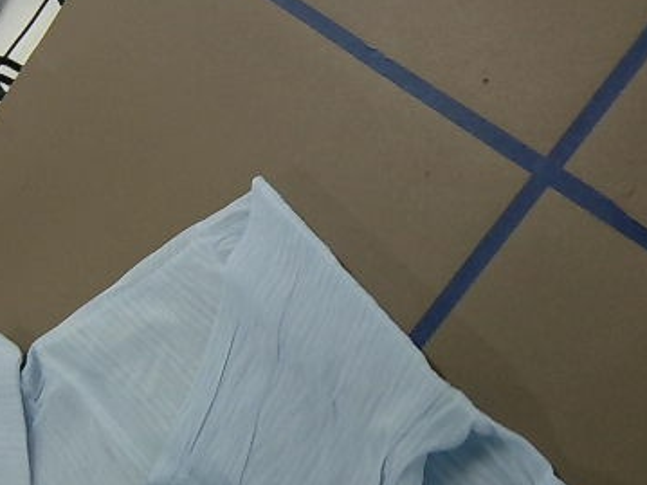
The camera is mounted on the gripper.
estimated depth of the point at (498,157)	41.7 cm
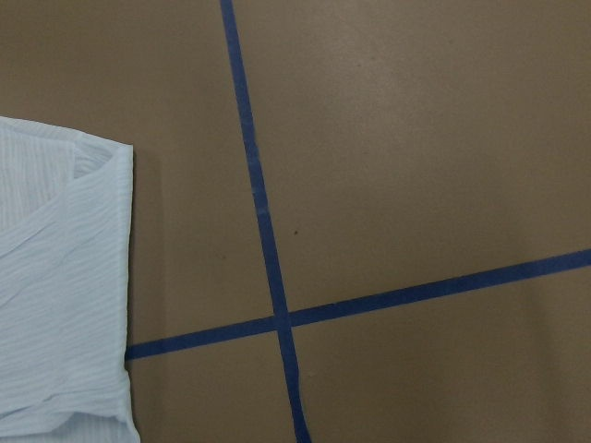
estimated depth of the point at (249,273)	29.9 cm
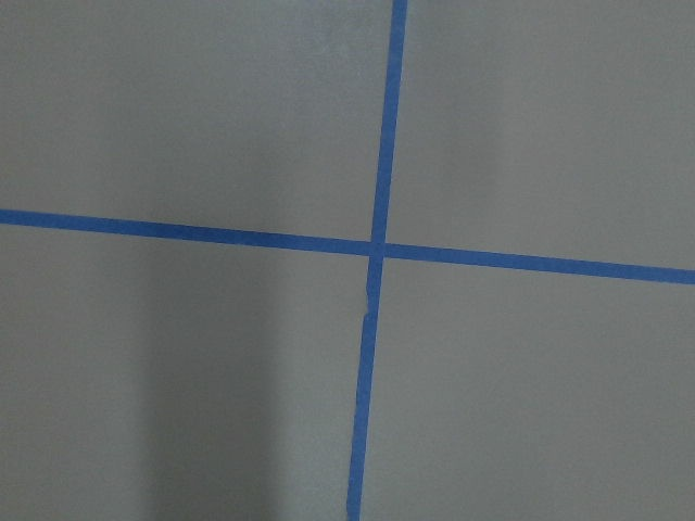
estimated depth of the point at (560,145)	35.2 cm
